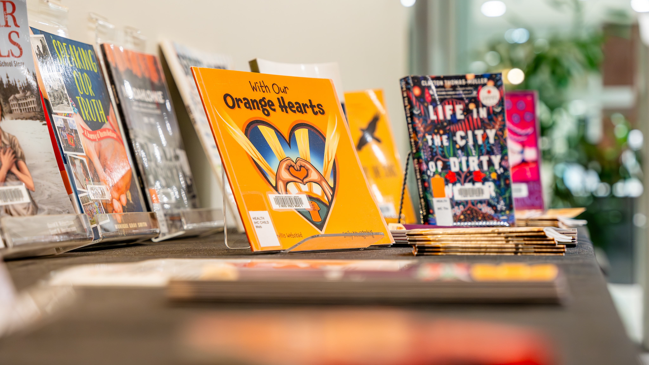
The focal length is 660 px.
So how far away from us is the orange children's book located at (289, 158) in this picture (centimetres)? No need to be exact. 75 centimetres.
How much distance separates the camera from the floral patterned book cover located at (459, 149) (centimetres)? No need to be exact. 89 centimetres.
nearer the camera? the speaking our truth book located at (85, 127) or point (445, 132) The speaking our truth book located at (85, 127).
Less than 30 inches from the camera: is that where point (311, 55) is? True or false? False.
